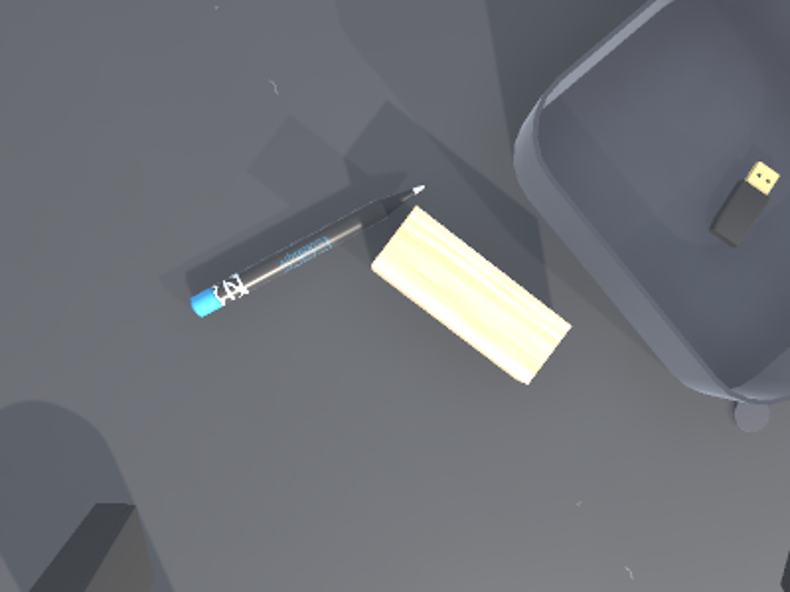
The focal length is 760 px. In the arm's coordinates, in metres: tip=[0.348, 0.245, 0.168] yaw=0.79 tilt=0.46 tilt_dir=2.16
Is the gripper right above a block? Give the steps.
Block: pixel (471, 296)
Going straight down, the gripper lands at: (417, 401)
Gap right in the image ≈ 0.022 m
Gap up in the image ≈ 0.049 m
Image right, in the arm's axes = (cos(yaw), sin(yaw)) = (cos(0.79), sin(0.79)) = (0.704, 0.710)
Image up, in the arm's axes = (-sin(yaw), cos(yaw)) = (-0.710, 0.704)
Move = gap right × image right + gap up × image up = 0.022 × (0.704, 0.710) + 0.049 × (-0.710, 0.704) = (-0.019, 0.050) m
Goal = tip + move = (0.348, 0.245) + (-0.019, 0.050) = (0.329, 0.295) m
Length of the move = √((-0.019)² + 0.050²) = 0.053 m
Lined up (within 0.02 m)? 0.053 ≥ 0.02, so no
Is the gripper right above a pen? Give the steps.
Pen: pixel (299, 253)
Going straight down, the gripper lands at: (417, 401)
Gap right in the image ≈ -0.053 m
Gap up in the image ≈ 0.068 m
Image right, in the arm's axes = (cos(yaw), sin(yaw)) = (cos(0.79), sin(0.79)) = (0.704, 0.710)
Image up, in the arm's axes = (-sin(yaw), cos(yaw)) = (-0.710, 0.704)
Move = gap right × image right + gap up × image up = -0.053 × (0.704, 0.710) + 0.068 × (-0.710, 0.704) = (-0.086, 0.010) m
Goal = tip + move = (0.348, 0.245) + (-0.086, 0.010) = (0.262, 0.255) m
Length of the move = √((-0.086)² + 0.010²) = 0.087 m
Lined up (within 0.02 m)? 0.087 ≥ 0.02, so no
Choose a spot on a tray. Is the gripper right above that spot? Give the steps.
Tray: pixel (688, 154)
Going straight down, the gripper lands at: (417, 401)
Gap right in the image ≈ 0.130 m
Gap up in the image ≈ 0.117 m
Image right, in the arm's axes = (cos(yaw), sin(yaw)) = (cos(0.79), sin(0.79)) = (0.704, 0.710)
Image up, in the arm's axes = (-sin(yaw), cos(yaw)) = (-0.710, 0.704)
Move = gap right × image right + gap up × image up = 0.130 × (0.704, 0.710) + 0.117 × (-0.710, 0.704) = (0.008, 0.175) m
Goal = tip + move = (0.348, 0.245) + (0.008, 0.175) = (0.356, 0.420) m
Length of the move = √(0.008² + 0.175²) = 0.175 m
Lined up (within 0.02 m)? 0.175 ≥ 0.02, so no
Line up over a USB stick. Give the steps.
USB stick: pixel (743, 206)
Going straight down, the gripper lands at: (417, 401)
Gap right in the image ≈ 0.154 m
Gap up in the image ≈ 0.092 m
Image right, in the arm's axes = (cos(yaw), sin(yaw)) = (cos(0.79), sin(0.79)) = (0.704, 0.710)
Image up, in the arm's axes = (-sin(yaw), cos(yaw)) = (-0.710, 0.704)
Move = gap right × image right + gap up × image up = 0.154 × (0.704, 0.710) + 0.092 × (-0.710, 0.704) = (0.043, 0.174) m
Goal = tip + move = (0.348, 0.245) + (0.043, 0.174) = (0.391, 0.419) m
Length of the move = √(0.043² + 0.174²) = 0.179 m
Lined up before the move (within 0.02 m)? 0.179 ≥ 0.02, so no
